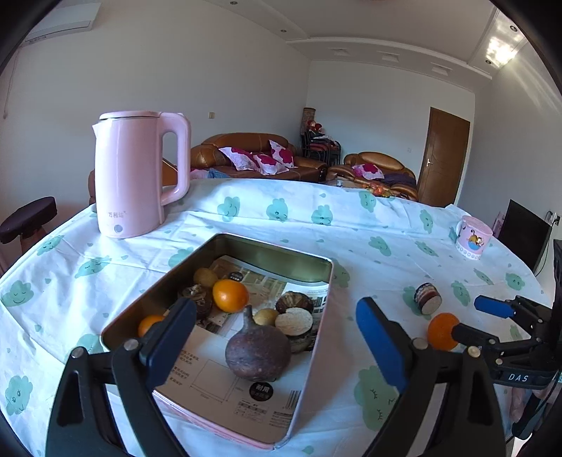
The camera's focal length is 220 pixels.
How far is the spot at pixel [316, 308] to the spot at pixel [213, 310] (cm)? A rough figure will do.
approx. 11 centimetres
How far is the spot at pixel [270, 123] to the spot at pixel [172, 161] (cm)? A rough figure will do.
approx. 195 centimetres
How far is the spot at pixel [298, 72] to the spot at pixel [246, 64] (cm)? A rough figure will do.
approx. 158 centimetres
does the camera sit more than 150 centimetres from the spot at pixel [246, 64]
yep
